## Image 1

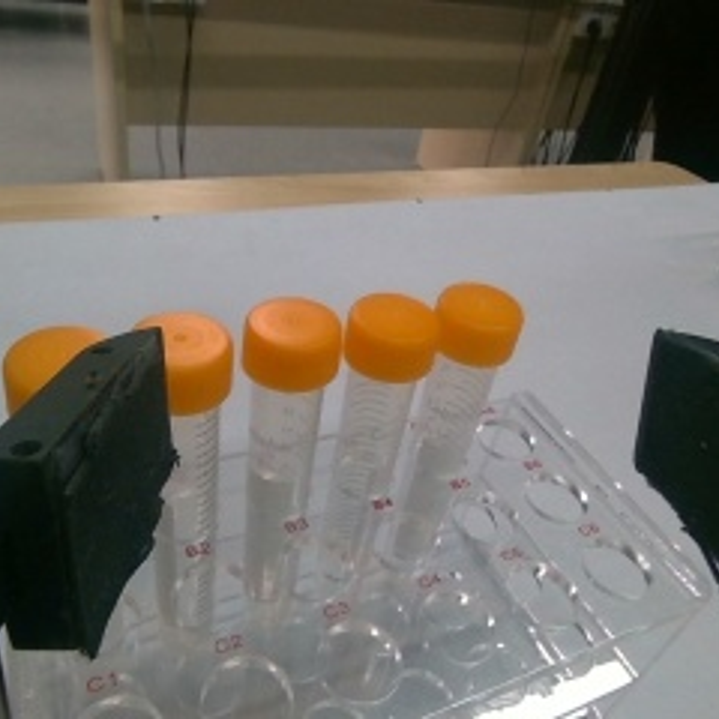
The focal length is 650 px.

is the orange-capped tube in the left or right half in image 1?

Left

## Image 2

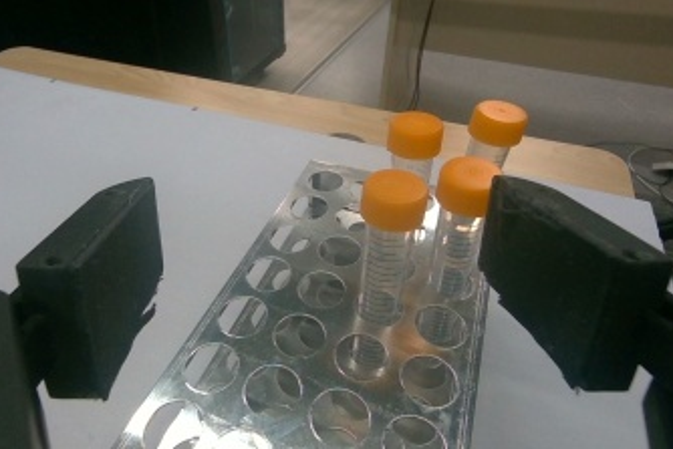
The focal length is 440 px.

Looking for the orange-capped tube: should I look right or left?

Right

